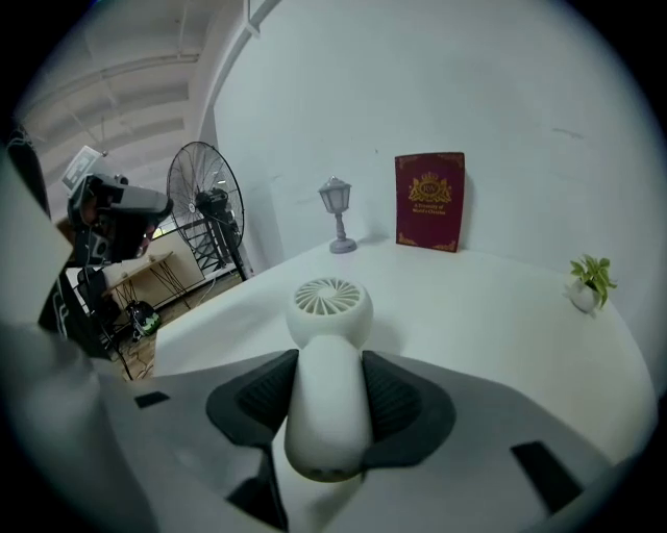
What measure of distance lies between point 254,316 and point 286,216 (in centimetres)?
65.5

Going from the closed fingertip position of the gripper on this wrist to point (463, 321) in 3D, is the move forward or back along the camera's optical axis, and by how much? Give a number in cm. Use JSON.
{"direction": "forward", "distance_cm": 5.1}

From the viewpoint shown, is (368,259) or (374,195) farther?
(374,195)

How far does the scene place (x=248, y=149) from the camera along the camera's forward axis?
74.9 cm

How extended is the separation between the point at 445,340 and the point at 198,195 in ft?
4.068

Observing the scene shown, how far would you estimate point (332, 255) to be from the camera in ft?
1.309

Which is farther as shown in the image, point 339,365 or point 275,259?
point 275,259

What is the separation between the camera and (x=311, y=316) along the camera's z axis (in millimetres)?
107

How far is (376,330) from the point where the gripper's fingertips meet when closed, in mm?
93

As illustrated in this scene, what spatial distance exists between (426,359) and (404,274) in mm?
169

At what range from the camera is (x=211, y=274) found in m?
2.252

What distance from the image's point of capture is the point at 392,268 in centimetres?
29.8

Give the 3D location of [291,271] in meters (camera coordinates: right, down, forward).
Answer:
(-0.098, 0.003, 0.357)

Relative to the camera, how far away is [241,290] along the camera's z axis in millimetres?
306

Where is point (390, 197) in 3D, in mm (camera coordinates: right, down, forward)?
(156, -201, 397)

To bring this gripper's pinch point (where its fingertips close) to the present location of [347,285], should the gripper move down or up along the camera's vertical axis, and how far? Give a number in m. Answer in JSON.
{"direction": "up", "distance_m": 0.041}

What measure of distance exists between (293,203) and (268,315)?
23.79 inches

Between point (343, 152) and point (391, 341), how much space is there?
518 mm

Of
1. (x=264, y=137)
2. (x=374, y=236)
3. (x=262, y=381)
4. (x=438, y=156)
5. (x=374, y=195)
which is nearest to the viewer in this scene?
(x=262, y=381)

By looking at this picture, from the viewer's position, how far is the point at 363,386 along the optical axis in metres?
0.082

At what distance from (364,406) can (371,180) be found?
48.5cm

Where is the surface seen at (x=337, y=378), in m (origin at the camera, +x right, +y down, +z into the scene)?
(0.002, 0.062, 0.080)

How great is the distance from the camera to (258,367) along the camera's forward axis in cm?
7.1

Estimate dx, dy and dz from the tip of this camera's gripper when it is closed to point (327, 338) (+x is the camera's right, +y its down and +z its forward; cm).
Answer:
(0.3, -0.7, -0.6)

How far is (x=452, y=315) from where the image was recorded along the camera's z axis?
16.9 cm

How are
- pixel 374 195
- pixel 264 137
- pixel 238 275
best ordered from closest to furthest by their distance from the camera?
pixel 374 195 < pixel 264 137 < pixel 238 275

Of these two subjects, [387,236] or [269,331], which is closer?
[269,331]
